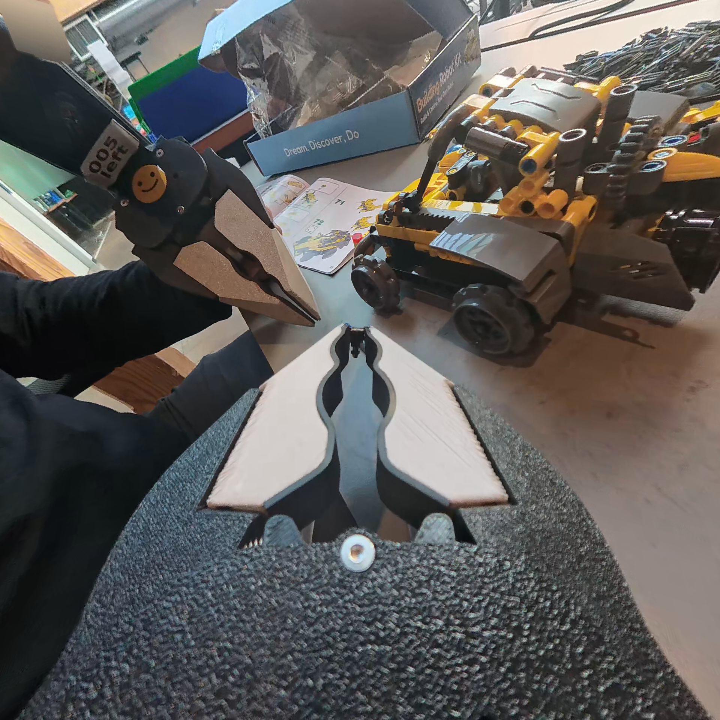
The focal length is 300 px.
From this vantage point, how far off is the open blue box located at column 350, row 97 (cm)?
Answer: about 40.8 centimetres
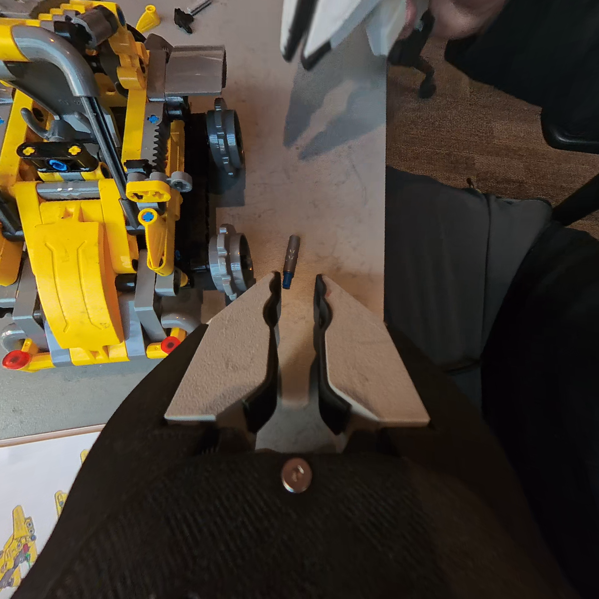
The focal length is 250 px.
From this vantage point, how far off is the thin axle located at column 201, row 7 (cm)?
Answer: about 20.5 centimetres
